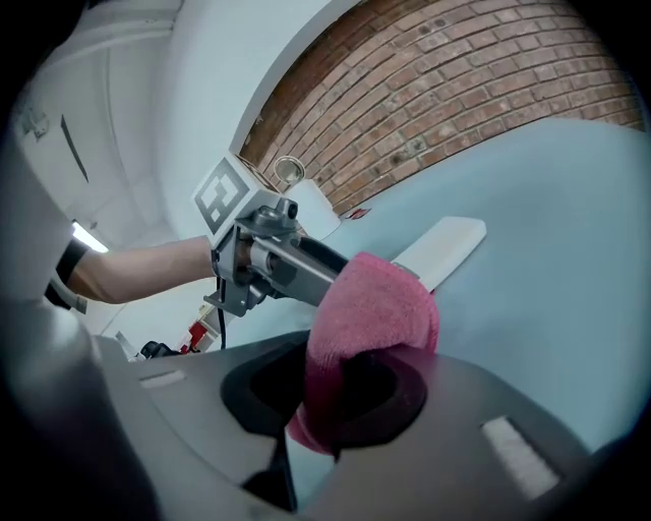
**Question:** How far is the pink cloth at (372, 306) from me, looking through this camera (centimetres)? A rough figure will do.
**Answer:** Roughly 9 centimetres

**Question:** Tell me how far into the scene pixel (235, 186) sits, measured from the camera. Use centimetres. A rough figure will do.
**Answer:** Roughly 11 centimetres

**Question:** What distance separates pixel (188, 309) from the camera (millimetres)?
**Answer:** Roughly 2307 millimetres

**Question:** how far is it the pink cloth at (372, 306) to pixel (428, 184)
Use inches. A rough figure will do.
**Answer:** Roughly 16 inches

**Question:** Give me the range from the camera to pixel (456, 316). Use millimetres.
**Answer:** Roughly 90 millimetres

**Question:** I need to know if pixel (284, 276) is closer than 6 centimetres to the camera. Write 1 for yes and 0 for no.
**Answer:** 0

